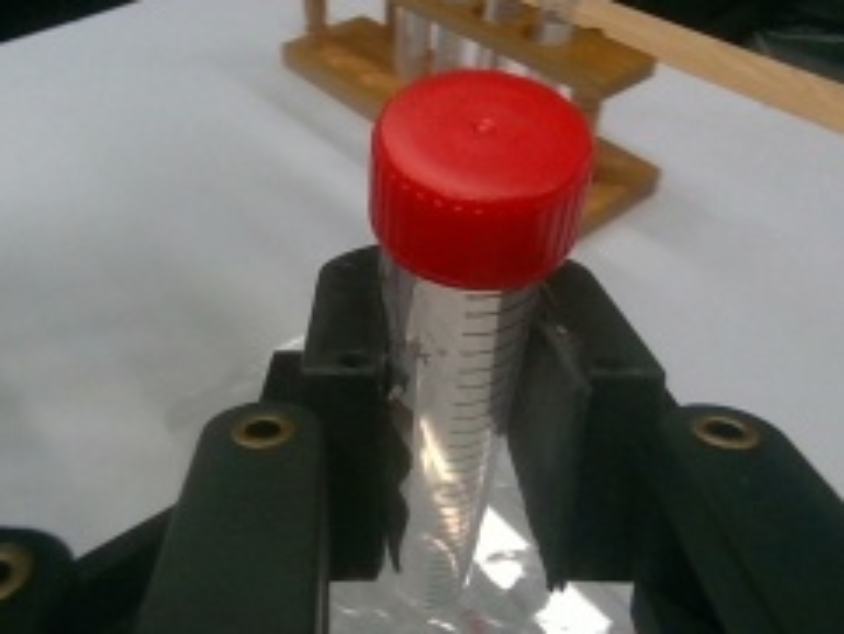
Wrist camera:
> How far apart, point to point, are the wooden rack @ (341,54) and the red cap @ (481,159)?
From the wooden rack @ (341,54) to the red cap @ (481,159) it is 17.3 in.
